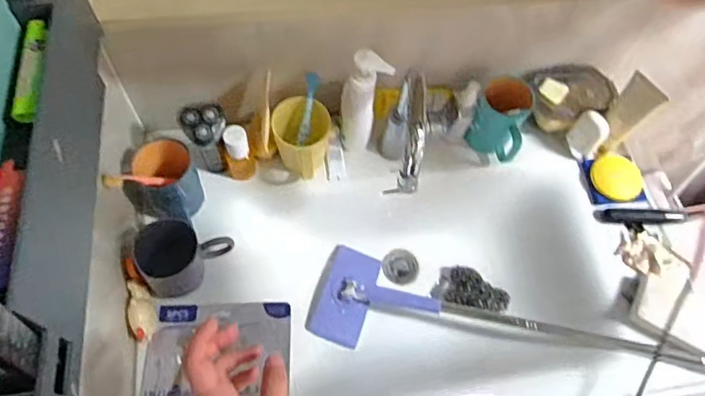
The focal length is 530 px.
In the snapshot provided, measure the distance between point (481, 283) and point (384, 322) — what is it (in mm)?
180

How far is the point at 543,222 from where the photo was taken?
2.913 ft

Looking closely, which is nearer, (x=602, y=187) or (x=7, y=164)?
(x=7, y=164)

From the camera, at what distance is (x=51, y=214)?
31.0 cm

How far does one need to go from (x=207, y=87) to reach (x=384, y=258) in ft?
1.380

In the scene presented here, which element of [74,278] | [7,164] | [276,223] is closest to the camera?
[7,164]

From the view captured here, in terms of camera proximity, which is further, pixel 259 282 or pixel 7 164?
pixel 259 282

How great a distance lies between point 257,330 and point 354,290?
0.178m

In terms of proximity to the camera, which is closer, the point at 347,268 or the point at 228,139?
the point at 228,139

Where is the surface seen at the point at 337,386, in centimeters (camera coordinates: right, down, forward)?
(-2.4, 28.0, 81.9)

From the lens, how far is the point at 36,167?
297 millimetres

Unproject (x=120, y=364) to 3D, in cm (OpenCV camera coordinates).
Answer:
(-28.1, 19.8, 65.7)

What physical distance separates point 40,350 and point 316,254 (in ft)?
2.136

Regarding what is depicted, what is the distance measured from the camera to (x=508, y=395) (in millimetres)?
781

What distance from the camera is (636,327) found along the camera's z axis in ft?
2.481

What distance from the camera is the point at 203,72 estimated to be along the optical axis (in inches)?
32.72

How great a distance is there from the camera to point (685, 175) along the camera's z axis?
1.312 meters

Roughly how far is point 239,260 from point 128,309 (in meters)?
0.206

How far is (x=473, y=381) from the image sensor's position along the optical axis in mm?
806

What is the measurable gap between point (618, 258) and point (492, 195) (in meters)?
0.218

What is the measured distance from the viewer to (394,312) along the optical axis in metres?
0.862

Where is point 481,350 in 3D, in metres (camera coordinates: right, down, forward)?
(0.194, 0.227, 0.813)

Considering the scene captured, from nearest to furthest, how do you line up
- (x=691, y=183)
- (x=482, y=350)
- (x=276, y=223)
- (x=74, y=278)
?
(x=74, y=278)
(x=482, y=350)
(x=276, y=223)
(x=691, y=183)
